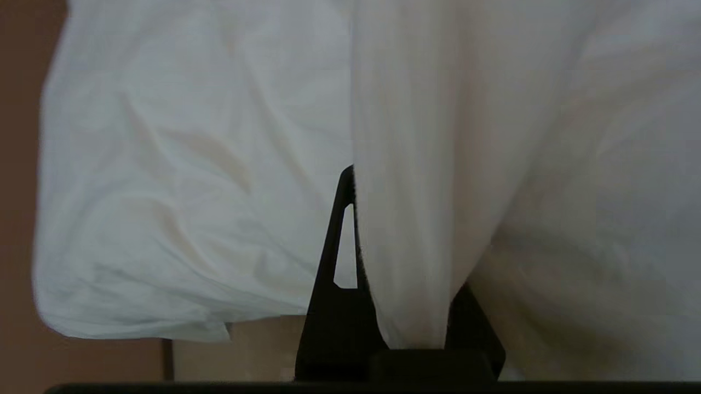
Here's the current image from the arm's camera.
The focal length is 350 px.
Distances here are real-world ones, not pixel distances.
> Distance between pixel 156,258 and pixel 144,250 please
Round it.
Roughly 3 cm.
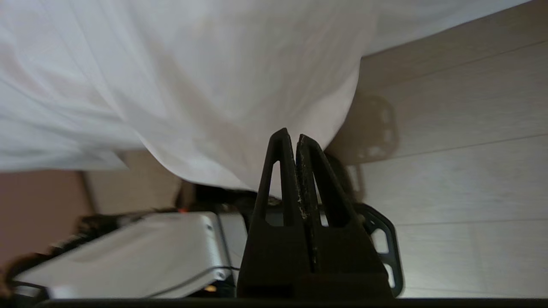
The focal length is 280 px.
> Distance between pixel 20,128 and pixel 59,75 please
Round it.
Roughly 18 cm.
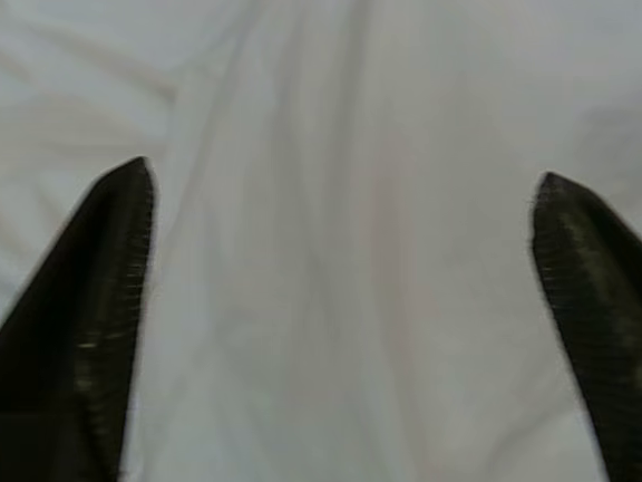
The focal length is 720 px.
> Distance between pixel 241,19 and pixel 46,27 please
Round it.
Roughly 13 cm.
